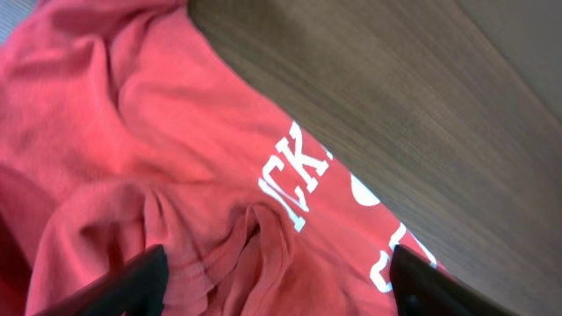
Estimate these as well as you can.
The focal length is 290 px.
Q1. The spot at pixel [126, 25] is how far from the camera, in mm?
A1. approx. 162 millimetres

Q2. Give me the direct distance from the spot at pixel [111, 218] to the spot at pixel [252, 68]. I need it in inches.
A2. approx. 4.9 inches

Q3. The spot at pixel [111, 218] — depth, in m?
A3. approx. 0.134 metres

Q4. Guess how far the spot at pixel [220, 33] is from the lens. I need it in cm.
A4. approx. 18.9 centimetres

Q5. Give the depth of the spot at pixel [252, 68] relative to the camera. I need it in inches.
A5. approx. 7.7 inches

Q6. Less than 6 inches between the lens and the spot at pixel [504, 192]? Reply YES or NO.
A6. NO

